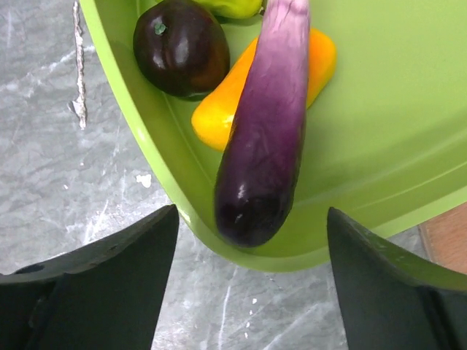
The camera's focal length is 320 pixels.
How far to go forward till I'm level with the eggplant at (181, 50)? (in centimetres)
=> ~10.5 cm
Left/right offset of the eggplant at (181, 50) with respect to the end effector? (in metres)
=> 0.048 m to the left
